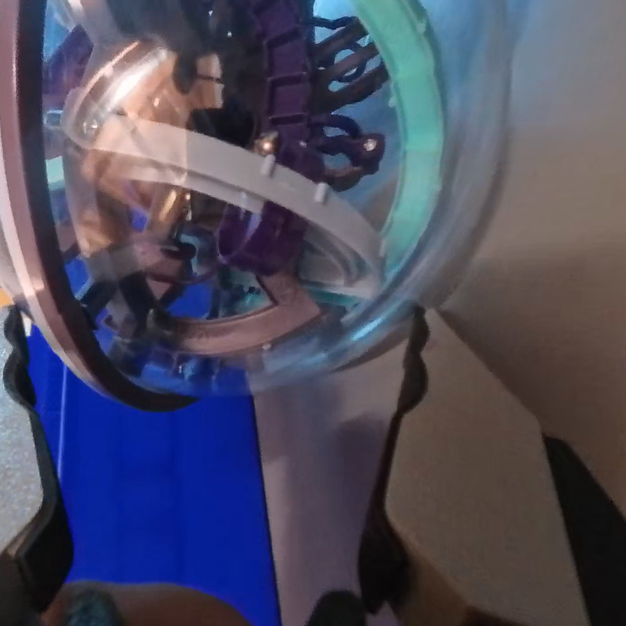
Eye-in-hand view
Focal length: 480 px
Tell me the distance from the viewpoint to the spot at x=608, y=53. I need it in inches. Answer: Around 6.1 in
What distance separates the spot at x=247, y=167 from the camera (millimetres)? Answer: Around 89 mm
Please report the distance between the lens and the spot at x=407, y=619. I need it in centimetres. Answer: Around 7.0 cm
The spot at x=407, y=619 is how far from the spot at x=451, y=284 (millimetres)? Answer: Around 120 mm
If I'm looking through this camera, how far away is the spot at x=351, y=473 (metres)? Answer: Around 0.194 m
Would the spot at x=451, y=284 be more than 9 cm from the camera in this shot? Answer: Yes
